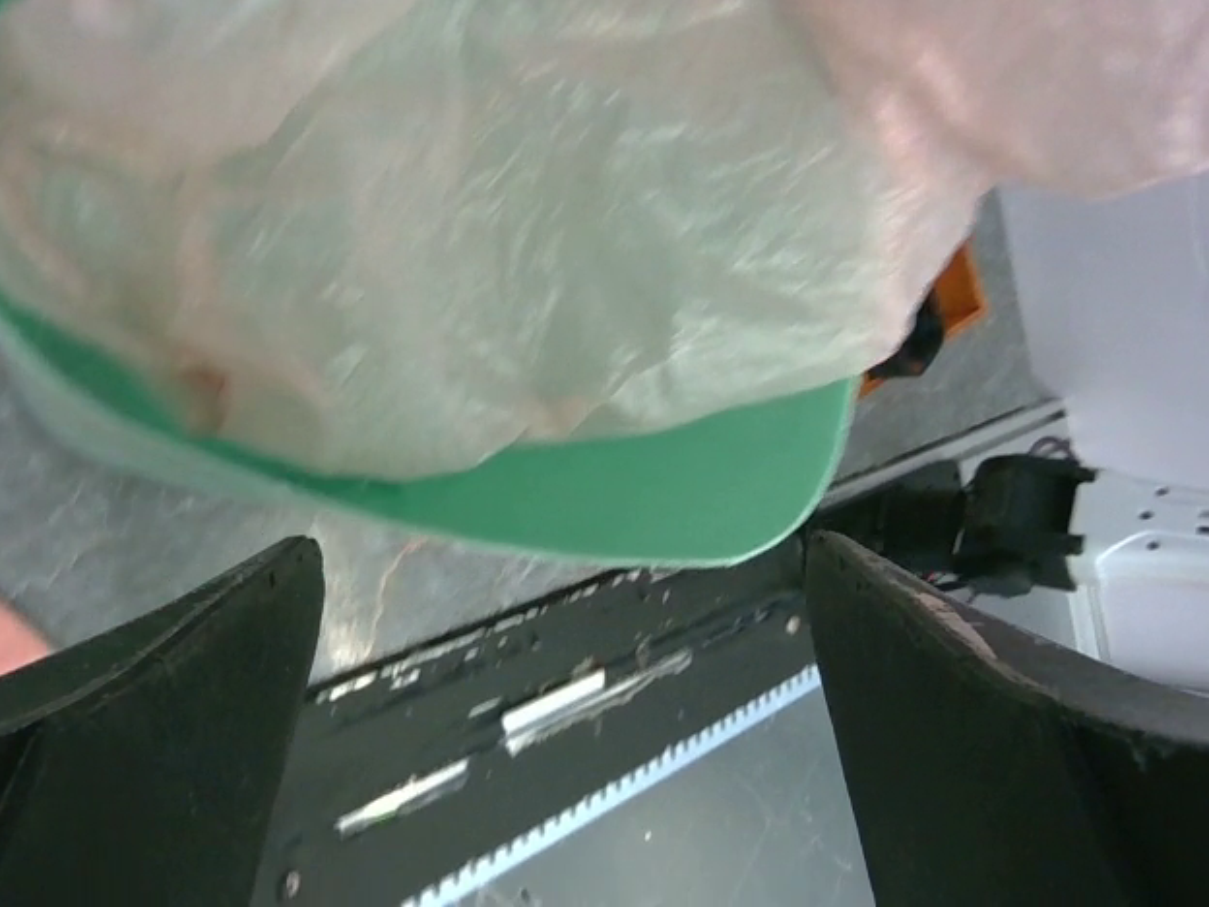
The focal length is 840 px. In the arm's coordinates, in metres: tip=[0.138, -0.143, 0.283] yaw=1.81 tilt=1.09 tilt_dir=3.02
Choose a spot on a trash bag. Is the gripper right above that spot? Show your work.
Trash bag: pixel (452, 218)
Where the gripper would land: (224, 535)
Offset right in the picture ≈ -0.002 m
Offset up in the picture ≈ 0.073 m
Picture right, in the arm's axes = (cos(yaw), sin(yaw)) = (cos(1.81), sin(1.81)) = (-0.237, 0.972)
Picture up, in the arm's axes = (-sin(yaw), cos(yaw)) = (-0.972, -0.237)
Move = offset right × picture right + offset up × picture up = -0.002 × (-0.237, 0.972) + 0.073 × (-0.972, -0.237) = (-0.070, -0.019) m
Goal = tip + move = (0.138, -0.143) + (-0.070, -0.019) = (0.068, -0.162) m
Distance to move = √((-0.070)² + (-0.019)²) = 0.073 m
Lined up (within 0.02 m)? 0.073 ≥ 0.02, so no
